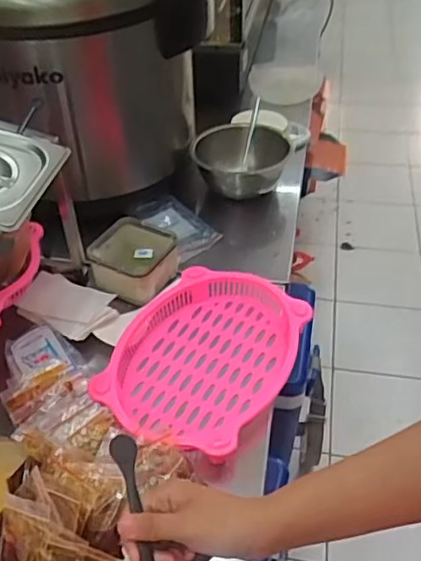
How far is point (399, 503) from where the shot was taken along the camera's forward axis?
1.532 feet

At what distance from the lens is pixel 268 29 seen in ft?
5.72

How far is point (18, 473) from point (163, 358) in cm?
23.0

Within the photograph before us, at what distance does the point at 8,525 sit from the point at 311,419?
3.211 feet

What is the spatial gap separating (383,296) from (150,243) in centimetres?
135.1

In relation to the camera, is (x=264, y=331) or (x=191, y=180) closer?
(x=264, y=331)

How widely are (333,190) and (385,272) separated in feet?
1.41

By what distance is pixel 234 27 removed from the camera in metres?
1.19

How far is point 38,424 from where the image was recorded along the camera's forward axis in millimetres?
620

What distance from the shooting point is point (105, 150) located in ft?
3.39

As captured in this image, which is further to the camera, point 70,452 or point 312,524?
point 70,452

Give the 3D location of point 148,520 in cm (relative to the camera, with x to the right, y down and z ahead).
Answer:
(-4.8, 18.8, 45.8)

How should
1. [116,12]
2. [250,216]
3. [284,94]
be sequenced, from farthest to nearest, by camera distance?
[284,94] > [250,216] > [116,12]

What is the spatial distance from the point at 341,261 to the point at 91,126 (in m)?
1.36

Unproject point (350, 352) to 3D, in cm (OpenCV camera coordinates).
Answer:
(43.1, 22.2, 186.0)

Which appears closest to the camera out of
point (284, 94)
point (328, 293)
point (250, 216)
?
point (250, 216)

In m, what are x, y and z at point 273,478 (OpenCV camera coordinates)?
(0.108, 0.341, 1.024)

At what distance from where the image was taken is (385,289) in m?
2.07

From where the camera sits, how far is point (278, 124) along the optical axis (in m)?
1.11

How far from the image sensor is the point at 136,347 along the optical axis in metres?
0.77

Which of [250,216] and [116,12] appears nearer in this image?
[116,12]

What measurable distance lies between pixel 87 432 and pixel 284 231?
20.52 inches

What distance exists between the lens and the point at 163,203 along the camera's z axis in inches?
38.98
